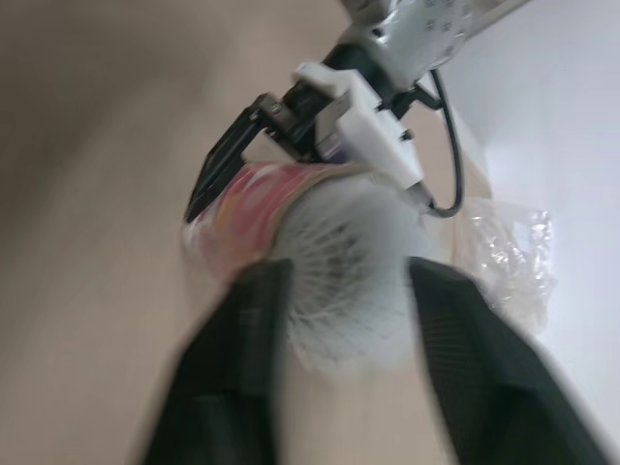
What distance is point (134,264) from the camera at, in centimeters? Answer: About 20.8cm from the camera.
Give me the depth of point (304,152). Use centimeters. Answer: I'd say 19.6cm.
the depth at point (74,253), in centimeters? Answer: Depth: 18.8cm.
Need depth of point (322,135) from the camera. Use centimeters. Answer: The depth is 18.2cm.
